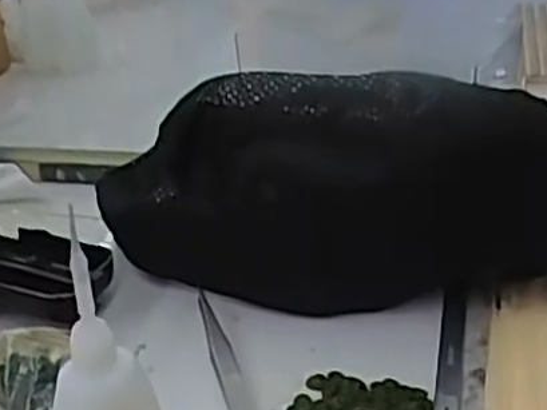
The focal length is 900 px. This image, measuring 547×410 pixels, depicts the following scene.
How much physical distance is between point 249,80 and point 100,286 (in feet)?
0.465

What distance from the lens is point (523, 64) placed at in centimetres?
71.2

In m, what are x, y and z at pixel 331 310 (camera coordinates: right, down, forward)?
(0.029, 0.053, 0.455)

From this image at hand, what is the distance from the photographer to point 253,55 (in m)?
1.069

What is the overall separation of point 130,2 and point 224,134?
0.563 meters

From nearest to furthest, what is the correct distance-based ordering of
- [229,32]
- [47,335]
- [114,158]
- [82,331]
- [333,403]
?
[82,331] < [333,403] < [47,335] < [114,158] < [229,32]

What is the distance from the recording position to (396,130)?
17.29 inches

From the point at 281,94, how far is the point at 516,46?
0.851ft

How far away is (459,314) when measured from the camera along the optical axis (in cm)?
44.1

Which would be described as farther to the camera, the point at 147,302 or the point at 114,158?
the point at 114,158

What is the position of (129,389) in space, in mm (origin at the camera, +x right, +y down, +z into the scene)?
(-54, 69, 335)

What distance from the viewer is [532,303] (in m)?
0.450

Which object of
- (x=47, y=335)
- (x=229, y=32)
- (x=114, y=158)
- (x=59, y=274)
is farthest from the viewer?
(x=229, y=32)

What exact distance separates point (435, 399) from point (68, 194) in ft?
0.973

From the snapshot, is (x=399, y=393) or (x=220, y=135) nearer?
(x=399, y=393)

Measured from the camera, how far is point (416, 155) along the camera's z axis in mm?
430

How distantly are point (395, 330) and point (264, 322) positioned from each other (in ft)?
0.213

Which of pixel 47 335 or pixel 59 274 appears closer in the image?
pixel 47 335

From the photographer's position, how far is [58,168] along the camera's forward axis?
0.599 m

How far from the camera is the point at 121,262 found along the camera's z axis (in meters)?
0.489

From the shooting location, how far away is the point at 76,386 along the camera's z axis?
0.324 meters

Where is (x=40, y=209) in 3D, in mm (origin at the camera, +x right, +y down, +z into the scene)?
(-153, 3, 584)

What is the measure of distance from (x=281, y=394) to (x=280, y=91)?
0.174 metres
